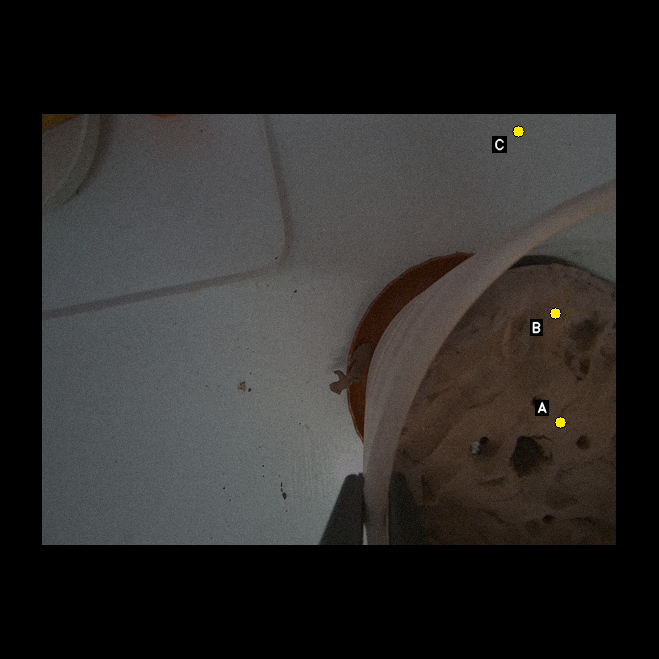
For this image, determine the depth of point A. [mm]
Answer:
Approximately 99 mm.
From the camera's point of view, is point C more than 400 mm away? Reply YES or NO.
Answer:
NO.
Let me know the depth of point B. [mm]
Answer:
Approximately 94 mm.
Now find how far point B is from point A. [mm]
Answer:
Approximately 47 mm.
